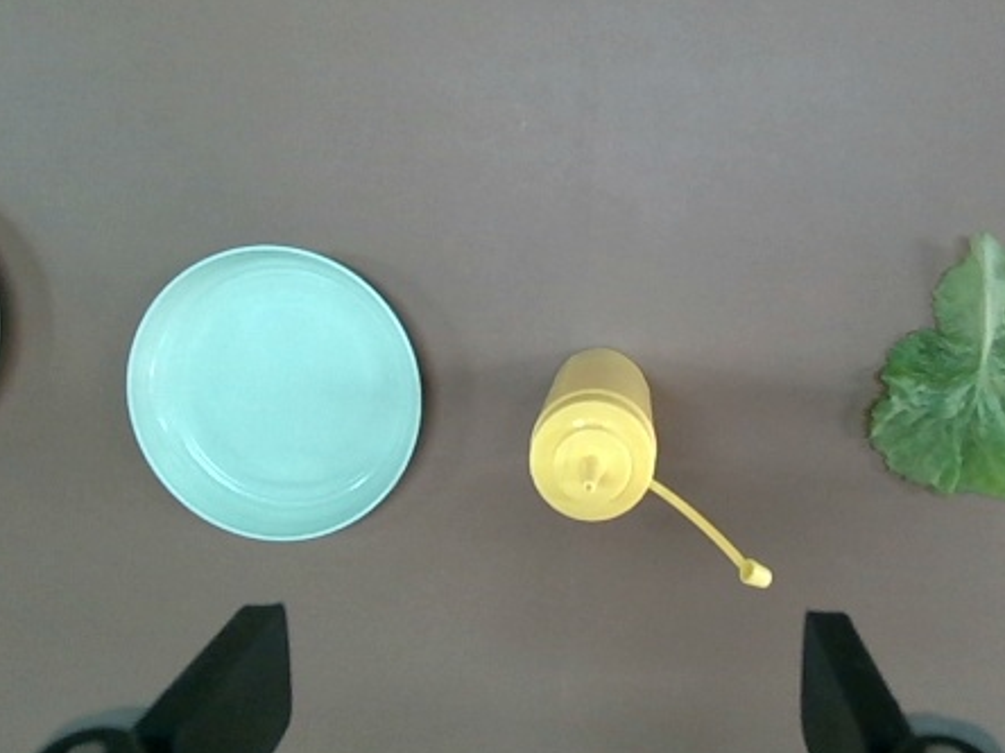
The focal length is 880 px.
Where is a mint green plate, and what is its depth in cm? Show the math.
Pixel: (272, 367)
Opposite edges: (127, 393), (419, 393)
Apparent span = 419 - 127 = 292 px
Physical span: about 19.6 cm
Depth = focal length * physical span / apparent span = 880 * 19.6 / 292 = 59.1 cm
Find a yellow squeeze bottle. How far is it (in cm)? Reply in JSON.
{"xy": [594, 437], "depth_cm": 42.1}
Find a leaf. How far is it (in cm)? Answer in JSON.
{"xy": [965, 401], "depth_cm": 56.3}
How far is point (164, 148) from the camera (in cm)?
58.5
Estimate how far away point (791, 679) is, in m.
0.61
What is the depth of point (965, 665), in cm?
60.0
